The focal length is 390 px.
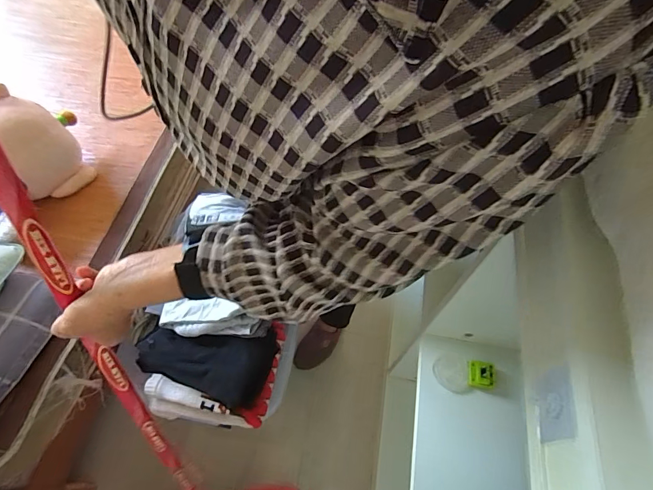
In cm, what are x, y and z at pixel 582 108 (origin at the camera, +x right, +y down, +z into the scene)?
(8.7, -4.6, 13.1)

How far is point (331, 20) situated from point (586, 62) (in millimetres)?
87

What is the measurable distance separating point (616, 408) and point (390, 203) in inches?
6.62

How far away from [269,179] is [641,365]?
228 mm

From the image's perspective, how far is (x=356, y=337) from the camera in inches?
46.15

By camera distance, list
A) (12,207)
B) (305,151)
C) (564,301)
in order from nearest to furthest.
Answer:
1. (305,151)
2. (564,301)
3. (12,207)

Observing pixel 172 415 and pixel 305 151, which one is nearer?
pixel 305 151

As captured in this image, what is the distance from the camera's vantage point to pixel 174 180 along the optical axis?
108.3cm

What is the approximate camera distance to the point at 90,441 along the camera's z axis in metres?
1.009

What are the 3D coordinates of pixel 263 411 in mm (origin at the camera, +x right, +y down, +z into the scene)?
(-117, 311, 719)

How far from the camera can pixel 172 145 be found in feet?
3.127

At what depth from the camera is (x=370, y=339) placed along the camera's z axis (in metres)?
1.176

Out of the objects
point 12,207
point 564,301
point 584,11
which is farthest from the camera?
point 12,207

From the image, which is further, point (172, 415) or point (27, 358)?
point (172, 415)

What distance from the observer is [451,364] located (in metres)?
0.672

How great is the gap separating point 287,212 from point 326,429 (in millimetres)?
894

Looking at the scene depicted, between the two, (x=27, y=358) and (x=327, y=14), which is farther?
(x=27, y=358)

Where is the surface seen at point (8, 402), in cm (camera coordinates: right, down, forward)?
(-51.7, 25.7, 62.7)

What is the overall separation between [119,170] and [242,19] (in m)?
0.866

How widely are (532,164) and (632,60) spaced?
0.042 metres

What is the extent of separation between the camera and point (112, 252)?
79.0cm

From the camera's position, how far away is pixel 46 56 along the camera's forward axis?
3.913ft

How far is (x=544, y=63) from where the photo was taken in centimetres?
12.7
